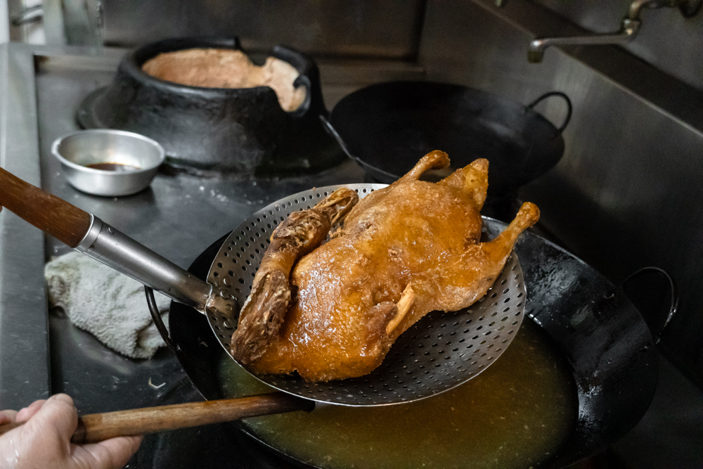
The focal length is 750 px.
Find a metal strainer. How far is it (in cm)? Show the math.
Location: (412, 353)
Edge pixels: (212, 268), (499, 356)
Span in the image = √((499 − 212)² + (356 − 268)²) = 300 px
Physical span ≈ 29.0 cm
Distance = focal length × physical span / span in the image = 750 × 29.0 / 300 = 72.5 cm
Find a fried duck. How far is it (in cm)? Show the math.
Location: (370, 271)
Edge pixels: (233, 354), (533, 204)
Span in the image = √((533 − 233)² + (354 − 204)²) = 335 px
Physical span ≈ 32.1 cm
Distance = focal length × physical span / span in the image = 750 × 32.1 / 335 = 71.9 cm
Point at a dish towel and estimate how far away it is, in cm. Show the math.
Location: (105, 304)
Edge pixels: (47, 263), (162, 346)
Span in the image = √((162 − 47)² + (346 − 263)²) = 142 px
Physical span ≈ 15.1 cm
Distance = focal length × physical span / span in the image = 750 × 15.1 / 142 = 79.8 cm
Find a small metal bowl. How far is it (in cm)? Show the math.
Location: (107, 161)
Edge pixels: (54, 155), (159, 165)
Span in the image = √((159 − 54)² + (165 − 155)²) = 105 px
Physical span ≈ 14.5 cm
Distance = focal length × physical span / span in the image = 750 × 14.5 / 105 = 103.6 cm
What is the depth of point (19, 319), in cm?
76.8
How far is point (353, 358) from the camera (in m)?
0.675
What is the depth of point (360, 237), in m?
0.737
